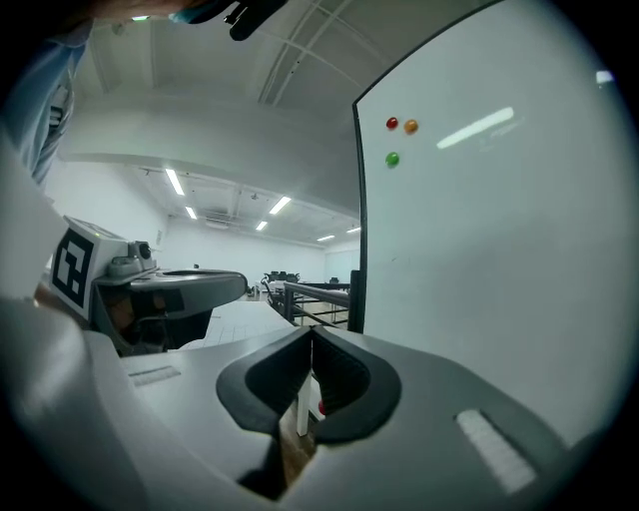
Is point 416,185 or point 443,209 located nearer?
point 443,209

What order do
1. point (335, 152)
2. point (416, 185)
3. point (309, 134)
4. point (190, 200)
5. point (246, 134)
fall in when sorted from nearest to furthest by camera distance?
1. point (416, 185)
2. point (246, 134)
3. point (309, 134)
4. point (335, 152)
5. point (190, 200)

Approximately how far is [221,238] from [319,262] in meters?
3.877

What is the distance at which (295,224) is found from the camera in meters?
5.367

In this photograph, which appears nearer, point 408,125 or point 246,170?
point 408,125

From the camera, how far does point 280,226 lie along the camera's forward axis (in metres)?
5.263

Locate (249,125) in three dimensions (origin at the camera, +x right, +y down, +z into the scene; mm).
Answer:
(-907, -1664, 1511)

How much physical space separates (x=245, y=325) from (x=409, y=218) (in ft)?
3.541

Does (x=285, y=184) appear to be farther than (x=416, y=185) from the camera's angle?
Yes

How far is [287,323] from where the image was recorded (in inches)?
41.00

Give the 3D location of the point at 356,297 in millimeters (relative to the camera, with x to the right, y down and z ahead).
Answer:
(83, 98, 317)

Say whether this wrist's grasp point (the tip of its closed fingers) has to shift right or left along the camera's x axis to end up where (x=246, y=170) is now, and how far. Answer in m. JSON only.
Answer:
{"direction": "left", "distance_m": 0.846}

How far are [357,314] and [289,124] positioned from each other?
2.591m

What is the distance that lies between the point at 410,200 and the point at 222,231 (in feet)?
19.908

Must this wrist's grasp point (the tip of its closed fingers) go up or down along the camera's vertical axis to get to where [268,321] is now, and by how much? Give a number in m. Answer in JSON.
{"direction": "down", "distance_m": 0.466}

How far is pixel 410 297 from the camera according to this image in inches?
8.56

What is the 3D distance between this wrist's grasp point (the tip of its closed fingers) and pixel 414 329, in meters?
0.197

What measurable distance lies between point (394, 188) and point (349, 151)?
2717 mm

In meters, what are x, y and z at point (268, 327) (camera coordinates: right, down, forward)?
(-0.338, 0.498, 0.919)

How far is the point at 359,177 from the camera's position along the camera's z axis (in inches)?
13.93

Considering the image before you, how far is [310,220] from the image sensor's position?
17.419 feet

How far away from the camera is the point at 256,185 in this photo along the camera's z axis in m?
1.752

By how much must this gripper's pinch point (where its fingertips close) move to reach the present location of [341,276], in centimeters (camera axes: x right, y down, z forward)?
(85.8, 83.1, 541.2)

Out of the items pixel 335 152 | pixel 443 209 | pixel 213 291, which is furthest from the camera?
pixel 335 152

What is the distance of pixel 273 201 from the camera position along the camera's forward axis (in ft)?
14.989

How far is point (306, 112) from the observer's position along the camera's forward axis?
6.020 ft

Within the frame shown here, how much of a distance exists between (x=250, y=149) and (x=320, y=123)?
1.346 metres
